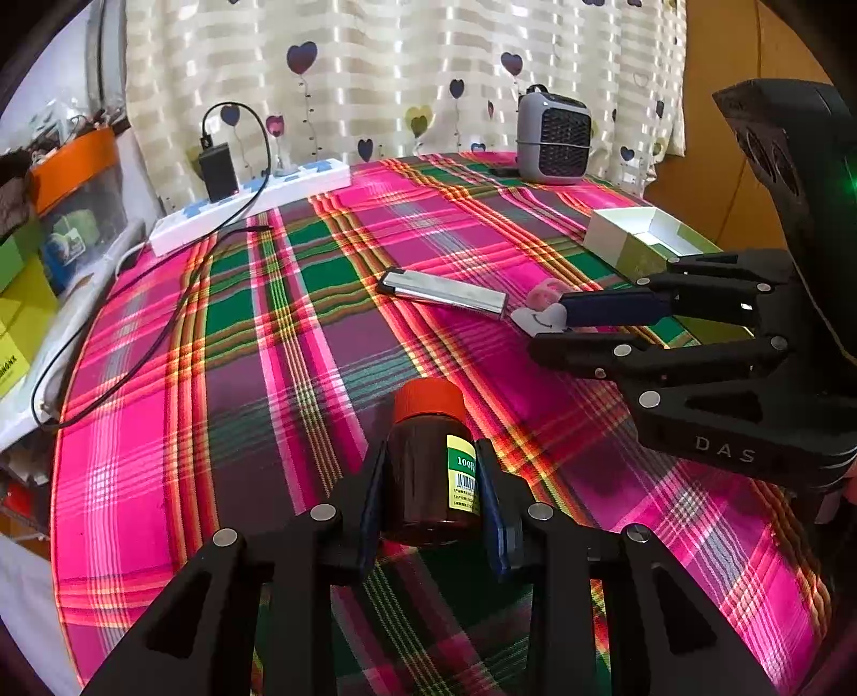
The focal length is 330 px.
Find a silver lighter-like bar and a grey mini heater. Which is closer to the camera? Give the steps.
Silver lighter-like bar: at (418, 286), depth ≈ 19.5 cm
Grey mini heater: at (555, 126), depth ≈ 31.6 cm
Depths: 19.5 < 31.6
Closer: silver lighter-like bar
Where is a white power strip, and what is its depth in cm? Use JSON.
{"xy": [194, 221], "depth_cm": 27.2}
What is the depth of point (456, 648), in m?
0.083
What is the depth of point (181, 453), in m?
0.126
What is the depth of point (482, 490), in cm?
9.2
